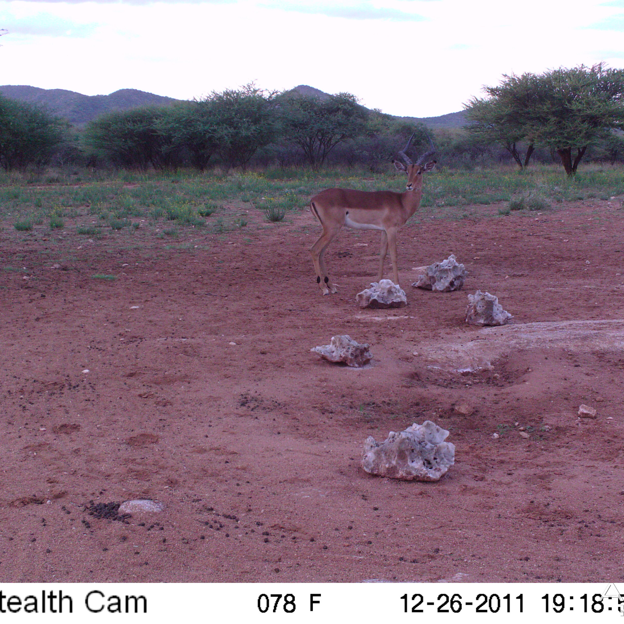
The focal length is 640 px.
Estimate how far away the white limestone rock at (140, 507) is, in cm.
340.2
